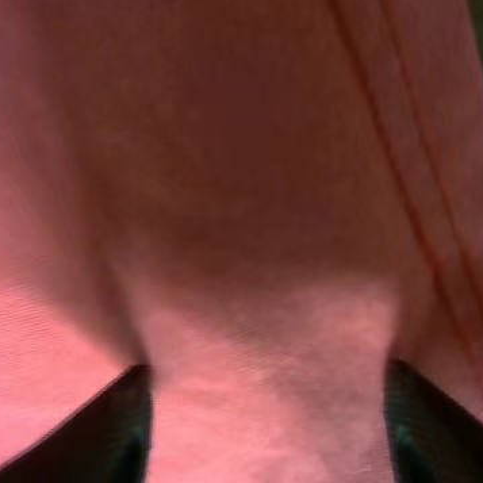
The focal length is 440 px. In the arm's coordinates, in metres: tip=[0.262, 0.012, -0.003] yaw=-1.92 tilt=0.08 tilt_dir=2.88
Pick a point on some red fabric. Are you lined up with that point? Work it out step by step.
Red fabric: pixel (180, 183)
Where the gripper would land: (264, 372)
Error right in the image: about -0.015 m
Error up in the image: about 0.047 m
Image right, in the arm's axes = (cos(yaw), sin(yaw)) = (cos(-1.92), sin(-1.92)) = (-0.342, -0.940)
Image up, in the arm's axes = (-sin(yaw), cos(yaw)) = (0.940, -0.342)
Move = error right * image right + error up * image up = -0.015 * (-0.342, -0.940) + 0.047 * (0.940, -0.342) = (0.049, -0.002) m
Goal = tip + move = (0.262, 0.012) + (0.049, -0.002) = (0.311, 0.010) m
Distance to move = sqrt(0.049^2 + (-0.002)^2) = 0.049 m
Lined up (within 0.02 m)? 0.049 >= 0.02, so no
